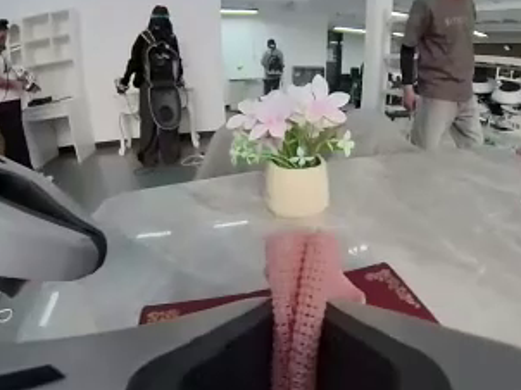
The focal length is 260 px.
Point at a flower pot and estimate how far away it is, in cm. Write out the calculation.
Location: (295, 190)
Opposite edges: (266, 189), (328, 189)
Size in pixels = 328 - 266 = 62 px
Real size ≈ 9.5 cm
Depth = focal length * real size / size in pixels = 260 * 9.5 / 62 = 39.8 cm
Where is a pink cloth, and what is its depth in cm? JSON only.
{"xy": [306, 276], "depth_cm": 8.9}
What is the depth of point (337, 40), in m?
4.95
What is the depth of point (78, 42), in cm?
257.6
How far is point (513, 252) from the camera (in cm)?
29.8
